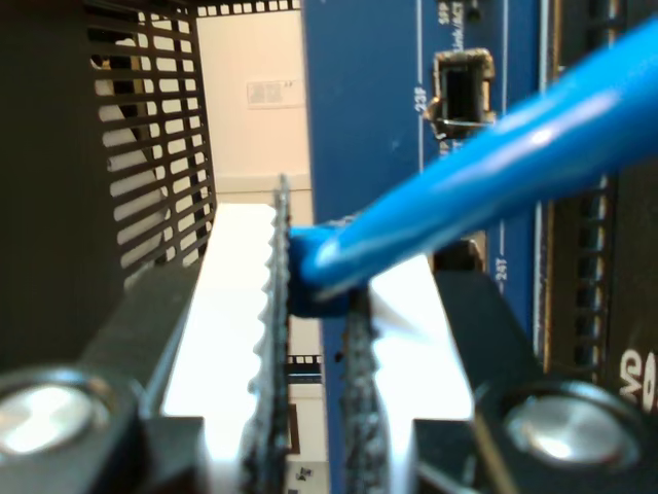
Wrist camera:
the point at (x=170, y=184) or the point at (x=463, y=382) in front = the point at (x=463, y=382)
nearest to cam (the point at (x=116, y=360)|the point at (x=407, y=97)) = the point at (x=116, y=360)
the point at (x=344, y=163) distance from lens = 12.5 cm
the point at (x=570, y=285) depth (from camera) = 11.7 cm
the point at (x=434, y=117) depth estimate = 12.1 cm
